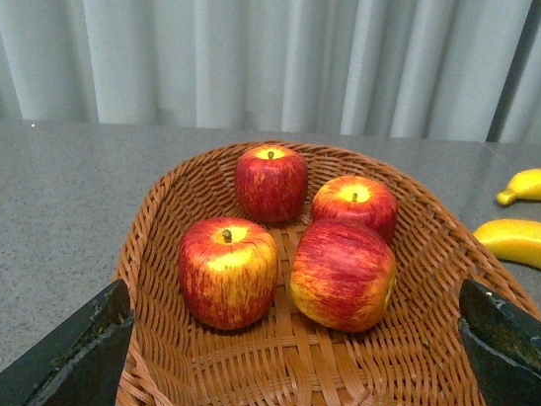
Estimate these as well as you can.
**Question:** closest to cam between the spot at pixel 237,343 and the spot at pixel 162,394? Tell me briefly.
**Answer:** the spot at pixel 162,394

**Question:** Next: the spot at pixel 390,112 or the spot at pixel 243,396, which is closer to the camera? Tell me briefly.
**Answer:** That's the spot at pixel 243,396.

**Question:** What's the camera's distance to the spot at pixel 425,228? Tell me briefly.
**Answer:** Depth: 12.6 inches.

